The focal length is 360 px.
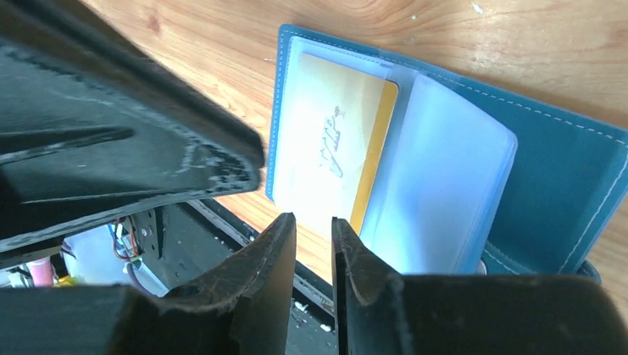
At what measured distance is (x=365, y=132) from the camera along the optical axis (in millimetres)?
161

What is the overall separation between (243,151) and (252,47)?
0.426ft

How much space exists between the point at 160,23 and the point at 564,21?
0.26 meters

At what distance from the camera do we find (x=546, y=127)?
10.7 centimetres

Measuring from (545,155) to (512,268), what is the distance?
1.46 inches

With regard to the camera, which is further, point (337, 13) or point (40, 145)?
point (337, 13)

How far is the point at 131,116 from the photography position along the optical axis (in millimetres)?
90

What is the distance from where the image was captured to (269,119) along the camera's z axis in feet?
0.72

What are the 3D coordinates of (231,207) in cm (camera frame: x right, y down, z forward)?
(-6.1, 2.2, 27.2)

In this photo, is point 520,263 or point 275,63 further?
point 275,63

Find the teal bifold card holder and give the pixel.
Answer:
[564,190]

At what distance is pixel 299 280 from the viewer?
25.0cm

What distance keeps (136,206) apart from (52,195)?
2.3 centimetres

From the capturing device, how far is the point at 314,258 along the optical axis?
22.5 cm

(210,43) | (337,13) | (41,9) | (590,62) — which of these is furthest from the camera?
(210,43)

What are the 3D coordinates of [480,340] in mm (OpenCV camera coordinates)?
(14, 14, 30)

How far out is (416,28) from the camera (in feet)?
0.47

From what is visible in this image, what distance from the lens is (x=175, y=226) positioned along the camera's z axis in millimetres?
346
